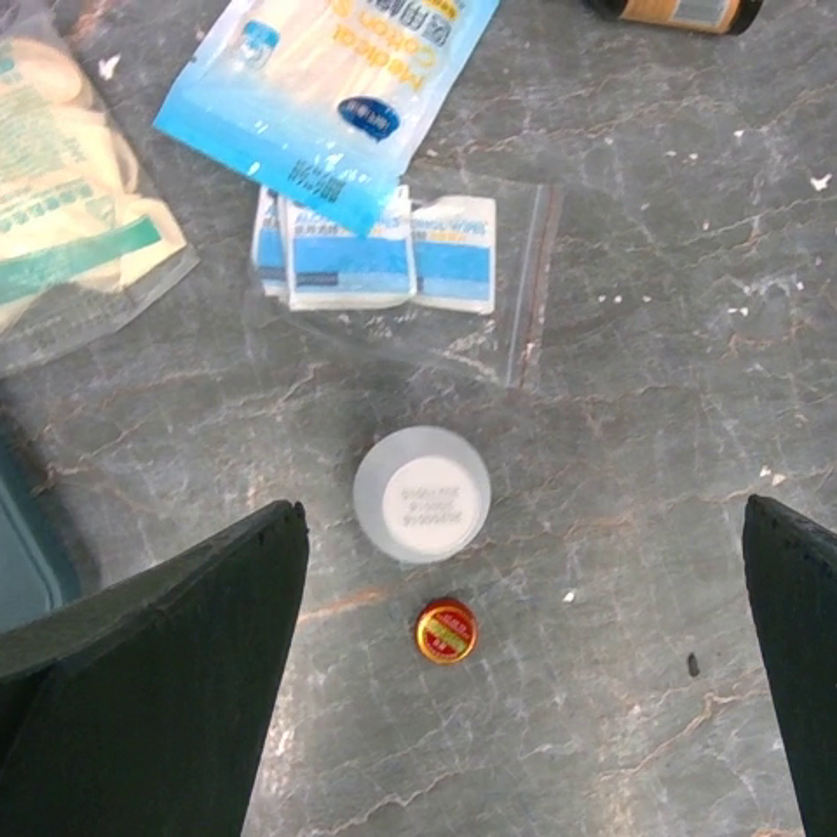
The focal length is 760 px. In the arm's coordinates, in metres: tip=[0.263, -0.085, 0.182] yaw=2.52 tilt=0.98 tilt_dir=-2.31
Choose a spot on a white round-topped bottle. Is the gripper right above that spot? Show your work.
White round-topped bottle: pixel (424, 475)
Spot straight below the gripper: (478, 506)
Error right in the image: about -0.016 m
Error up in the image: about 0.009 m
Image right, in the arm's axes = (cos(yaw), sin(yaw)) = (cos(2.52), sin(2.52)) = (-0.813, 0.582)
Image up, in the arm's axes = (-sin(yaw), cos(yaw)) = (-0.582, -0.813)
Move = error right * image right + error up * image up = -0.016 * (-0.813, 0.582) + 0.009 * (-0.582, -0.813) = (0.008, -0.017) m
Goal = tip + move = (0.263, -0.085) + (0.008, -0.017) = (0.271, -0.102) m
Length of the move = sqrt(0.008^2 + (-0.017)^2) = 0.019 m
Lined up (within 0.02 m)? 0.019 < 0.02, so yes
